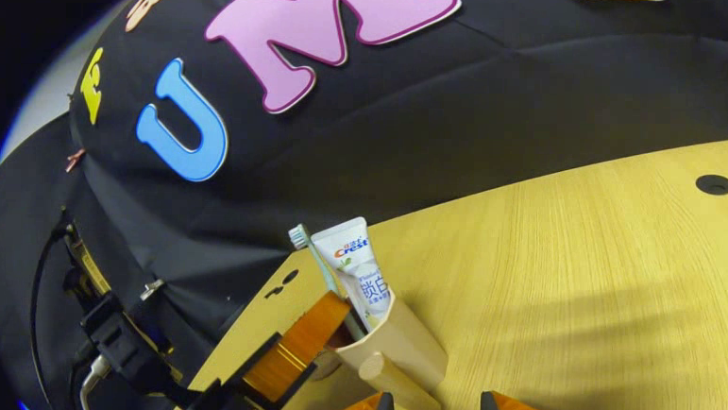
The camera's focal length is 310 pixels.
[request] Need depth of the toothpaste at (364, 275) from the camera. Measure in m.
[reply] It's roughly 0.218 m from the lens.
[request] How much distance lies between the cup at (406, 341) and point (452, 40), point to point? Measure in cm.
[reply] Close to 39.5 cm.
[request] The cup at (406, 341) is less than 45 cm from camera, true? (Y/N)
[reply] Y
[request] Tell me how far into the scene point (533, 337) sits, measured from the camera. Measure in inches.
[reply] It's 7.4 in away.
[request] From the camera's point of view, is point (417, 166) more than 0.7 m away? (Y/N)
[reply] N
